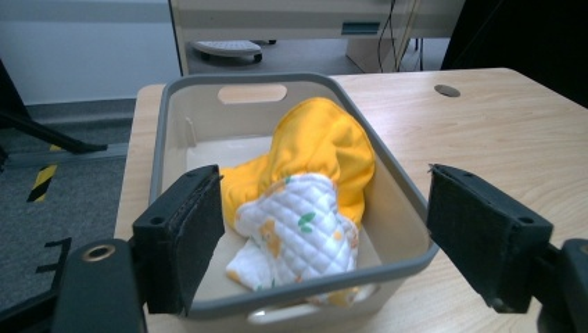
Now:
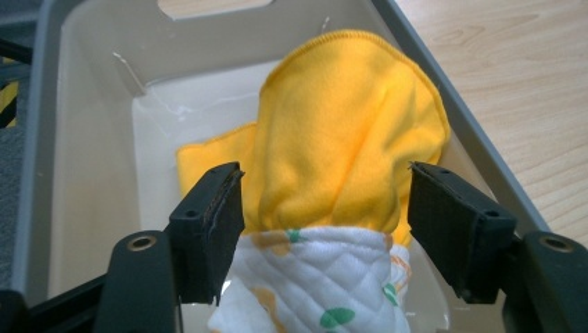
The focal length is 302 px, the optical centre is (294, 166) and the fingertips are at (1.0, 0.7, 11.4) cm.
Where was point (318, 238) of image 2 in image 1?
[299, 179]
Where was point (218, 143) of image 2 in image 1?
[244, 166]
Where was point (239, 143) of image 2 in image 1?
[257, 165]
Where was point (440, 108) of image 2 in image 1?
[366, 140]
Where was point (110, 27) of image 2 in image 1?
[190, 103]
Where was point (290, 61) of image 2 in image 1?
[291, 113]
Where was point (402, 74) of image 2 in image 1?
[345, 120]
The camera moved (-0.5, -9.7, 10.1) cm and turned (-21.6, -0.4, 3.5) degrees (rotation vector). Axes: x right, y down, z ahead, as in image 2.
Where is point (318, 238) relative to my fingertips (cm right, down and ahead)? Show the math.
Match in image 1: (299, 179)
Lens distortion: small
Without the rotation = (299, 179) rotated by (21.6, 0.4, -3.5) degrees = (299, 61)
Disparity in y = 61 - 238 = -177 px
Pixels from centre = 61 - 166 = -105 px
Depth = (focal length * move down - pixels from centre * move ahead) / disparity = (302 * (-9.7) - (-105) * 10.1) / (-177) = (-2929.4 - (-1060.5)) / (-177) = -1868.9 / (-177) = 10.6 cm
Right of the camera = (x - centre x) * depth / focal length = (318 - 294) * 10.6 / 302 = 0.8 cm
Down from the camera = (y - centre y) * depth / focal length = (238 - 166) * 10.6 / 302 = 2.5 cm
Offset = (right, down, depth) - fingertips = (0.8, 2.5, 10.6) - (1.0, 0.7, 11.4) = (-0.2, 1.8, -0.8) cm
Would closing now pinch that exact spot? maybe
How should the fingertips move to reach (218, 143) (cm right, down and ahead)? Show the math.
Match in image 1: (244, 166)
Lens distortion: small
Without the rotation = (244, 166) rotated by (21.6, 0.4, -3.5) degrees = (239, 50)
Disparity in y = 50 - 143 = -93 px
Pixels from centre = 50 - 166 = -116 px
Depth = (focal length * move down - pixels from centre * move ahead) / disparity = (302 * (-9.7) - (-116) * 10.1) / (-93) = (-2929.4 - (-1171.6)) / (-93) = -1757.8 / (-93) = 18.9 cm
Right of the camera = (x - centre x) * depth / focal length = (218 - 294) * 18.9 / 302 = -4.8 cm
Down from the camera = (y - centre y) * depth / focal length = (143 - 166) * 18.9 / 302 = -1.4 cm
Offset = (right, down, depth) - fingertips = (-4.8, -1.4, 18.9) - (1.0, 0.7, 11.4) = (-5.8, -2.1, 7.5) cm
Would closing now pinch that exact spot? no
